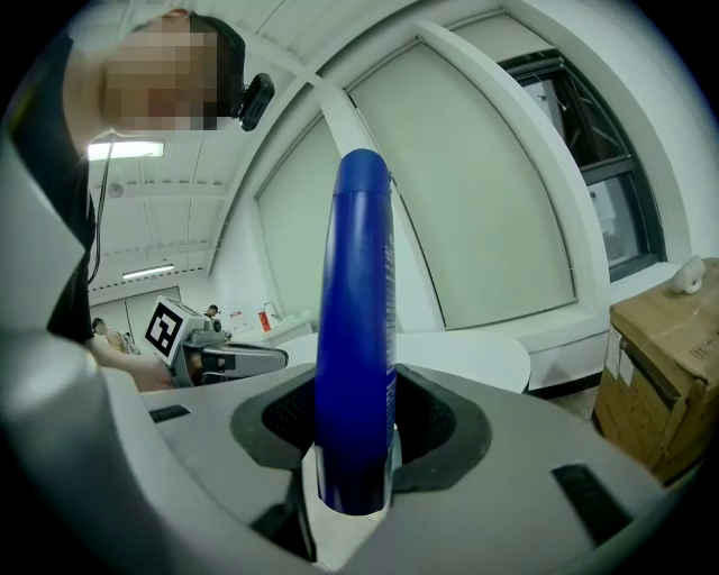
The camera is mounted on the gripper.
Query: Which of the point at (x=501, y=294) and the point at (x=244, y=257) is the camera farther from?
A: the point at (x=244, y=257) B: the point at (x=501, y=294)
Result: A
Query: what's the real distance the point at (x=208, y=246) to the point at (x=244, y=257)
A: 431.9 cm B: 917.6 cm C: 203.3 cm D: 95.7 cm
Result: C
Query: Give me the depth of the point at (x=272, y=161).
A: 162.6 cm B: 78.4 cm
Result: A
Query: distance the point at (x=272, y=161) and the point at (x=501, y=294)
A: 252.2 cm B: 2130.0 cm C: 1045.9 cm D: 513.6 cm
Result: A
